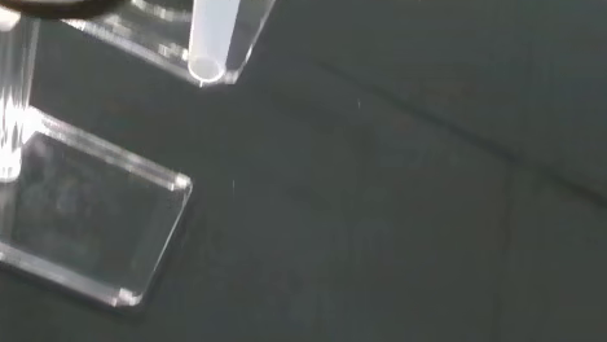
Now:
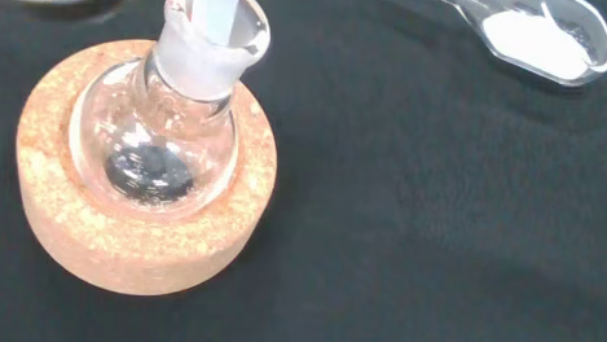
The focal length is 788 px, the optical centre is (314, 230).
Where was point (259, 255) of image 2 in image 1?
out of view
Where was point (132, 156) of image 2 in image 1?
out of view
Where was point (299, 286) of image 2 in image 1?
out of view
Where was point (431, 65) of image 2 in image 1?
out of view
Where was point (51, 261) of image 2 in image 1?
out of view
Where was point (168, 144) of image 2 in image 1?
out of view
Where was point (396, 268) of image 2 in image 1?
out of view
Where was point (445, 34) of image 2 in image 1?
out of view
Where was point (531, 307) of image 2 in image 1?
out of view
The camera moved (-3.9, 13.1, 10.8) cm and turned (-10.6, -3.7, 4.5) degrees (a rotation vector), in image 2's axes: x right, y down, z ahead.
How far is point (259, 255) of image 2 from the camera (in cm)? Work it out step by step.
In image 1: out of view, so can't triangulate
Depth: about 27.1 cm
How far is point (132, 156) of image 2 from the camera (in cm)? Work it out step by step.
In image 1: out of view, so can't triangulate
Depth: about 22.7 cm
